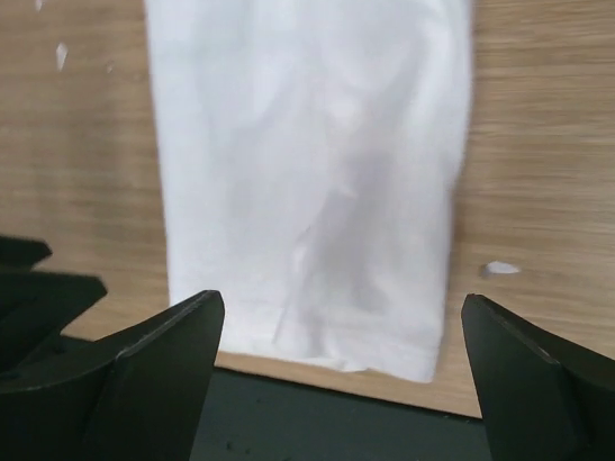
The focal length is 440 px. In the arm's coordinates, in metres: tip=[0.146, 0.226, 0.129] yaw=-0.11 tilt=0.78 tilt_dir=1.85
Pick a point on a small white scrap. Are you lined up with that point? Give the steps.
Small white scrap: pixel (62, 51)
Going straight down, the gripper lands at: (415, 253)
Offset right in the image: about -0.265 m
Offset up in the image: about 0.135 m
Image right, in the arm's axes = (cos(yaw), sin(yaw)) = (cos(-0.11), sin(-0.11)) = (0.994, -0.110)
Image up, in the arm's axes = (-sin(yaw), cos(yaw)) = (0.110, 0.994)
Move = offset right * image right + offset up * image up = -0.265 * (0.994, -0.110) + 0.135 * (0.110, 0.994) = (-0.249, 0.163) m
Goal = tip + move = (0.146, 0.226) + (-0.249, 0.163) = (-0.103, 0.389) m
Length of the move = sqrt((-0.249)^2 + 0.163^2) = 0.298 m
Lined up (within 0.02 m)? 0.298 >= 0.02, so no
